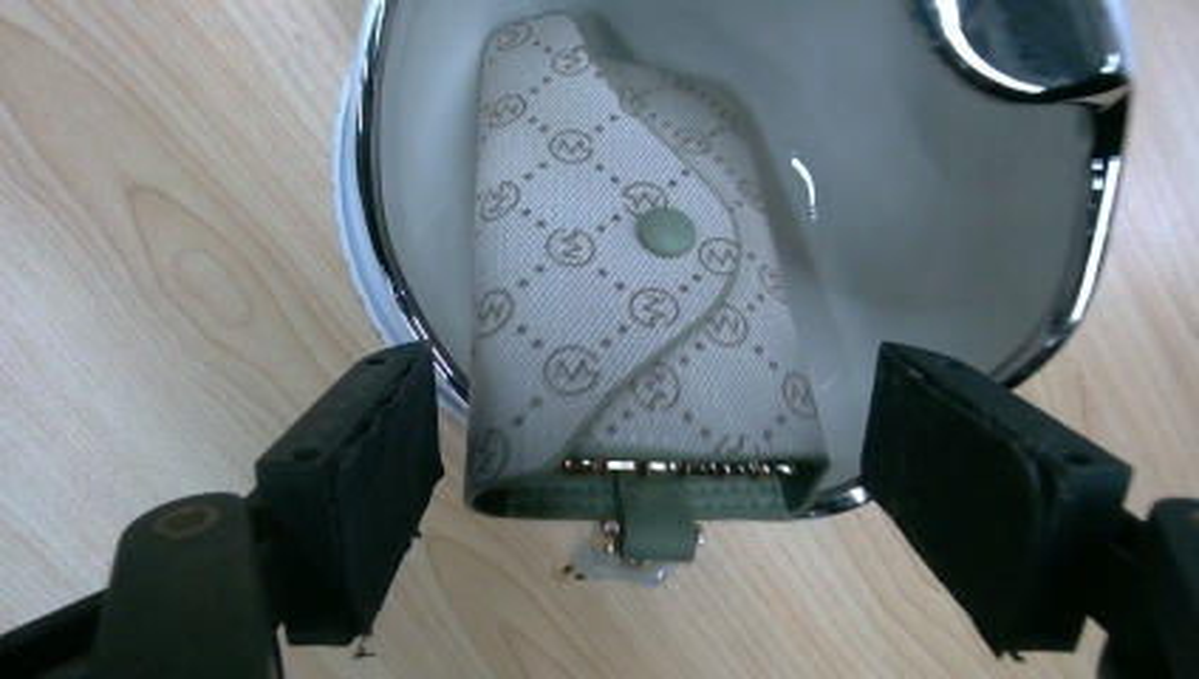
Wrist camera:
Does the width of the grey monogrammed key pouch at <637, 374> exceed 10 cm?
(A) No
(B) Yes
(A)

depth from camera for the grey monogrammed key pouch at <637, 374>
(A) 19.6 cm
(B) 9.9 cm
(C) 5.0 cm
(B)

